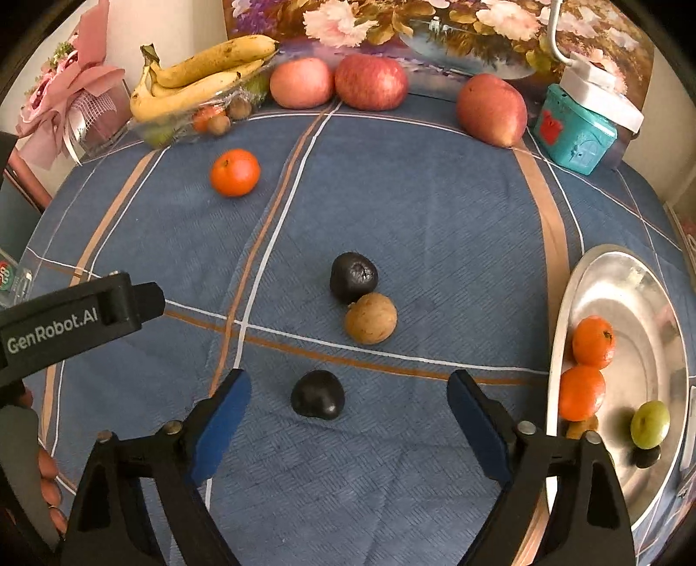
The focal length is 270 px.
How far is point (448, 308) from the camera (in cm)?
14.3
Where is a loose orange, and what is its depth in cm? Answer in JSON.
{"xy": [235, 172], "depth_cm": 16.5}
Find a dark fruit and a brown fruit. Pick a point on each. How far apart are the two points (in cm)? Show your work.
Dark fruit: pixel (318, 395), depth ≈ 11.5 cm
Brown fruit: pixel (370, 318), depth ≈ 12.4 cm
Gap in the image plane ≈ 4.2 cm
Depth gap = 12.4 - 11.5 = 0.9 cm
Straight-line distance = √(gap in the image plane² + depth gap²) = √(4.2² + 0.9²) = 4.3 cm
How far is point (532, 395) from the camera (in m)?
0.12
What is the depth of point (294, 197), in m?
0.18
